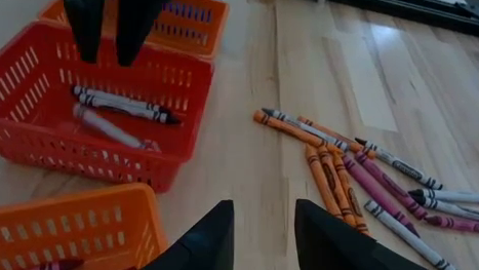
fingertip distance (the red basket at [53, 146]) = 16.8 centimeters.
